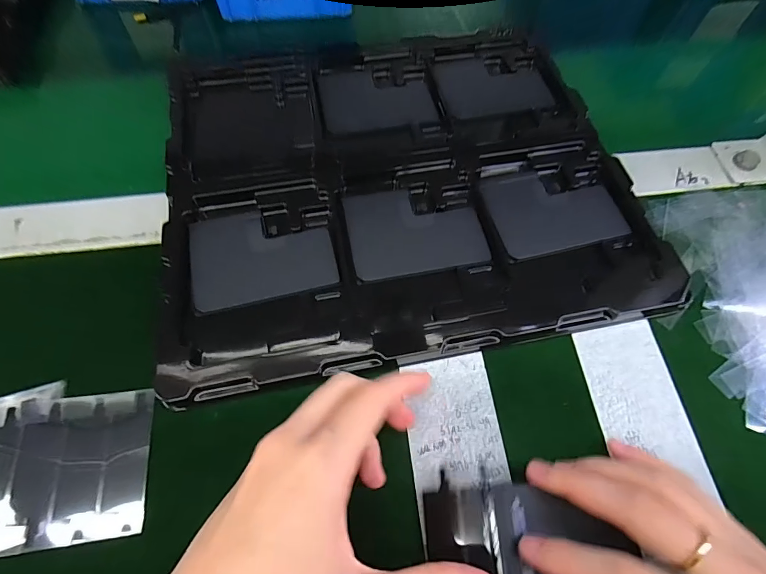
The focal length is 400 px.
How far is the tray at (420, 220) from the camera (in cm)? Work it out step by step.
Opposite edges: (152, 382), (688, 277)
Actual span ≈ 40.1 cm
Span in pixels = sqrt((688 - 152)^2 + (382 - 277)^2) = 546 px
Distance = focal length * actual span / span in pixels = 400 * 40.1 / 546 = 29.4 cm
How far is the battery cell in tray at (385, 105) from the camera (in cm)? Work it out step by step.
Opposite edges: (321, 106), (430, 94)
Actual span ≈ 9.1 cm
Span in pixels = sqrt((430 - 321)^2 + (106 - 94)^2) = 110 px
Distance = focal length * actual span / span in pixels = 400 * 9.1 / 110 = 33.1 cm
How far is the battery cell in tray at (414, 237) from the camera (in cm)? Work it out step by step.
Opposite edges: (349, 240), (478, 219)
Actual span ≈ 8.9 cm
Span in pixels = sqrt((478 - 349)^2 + (240 - 219)^2) = 131 px
Distance = focal length * actual span / span in pixels = 400 * 8.9 / 131 = 27.2 cm
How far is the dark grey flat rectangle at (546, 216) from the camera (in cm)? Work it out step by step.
Opposite edges: (493, 222), (611, 196)
Actual span ≈ 8.4 cm
Span in pixels = sqrt((611 - 493)^2 + (222 - 196)^2) = 121 px
Distance = focal length * actual span / span in pixels = 400 * 8.4 / 121 = 27.8 cm
